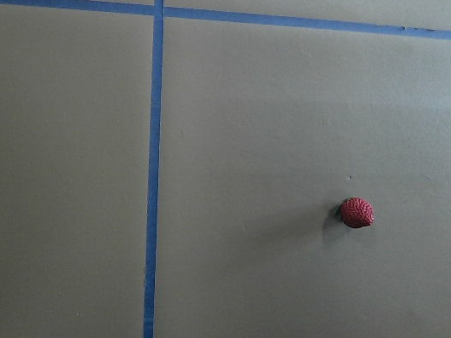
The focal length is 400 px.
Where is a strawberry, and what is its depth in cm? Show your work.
Pixel: (357, 210)
Endpoints: (356, 197), (356, 227)
Size in the image = 227 - 197 = 30 px
Physical size ~ 2.9 cm
Depth = focal length * physical size / size in the image = 400 * 2.9 / 30 = 38.7 cm
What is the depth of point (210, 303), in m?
0.391
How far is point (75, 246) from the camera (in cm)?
37.2
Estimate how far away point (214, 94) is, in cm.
39.4
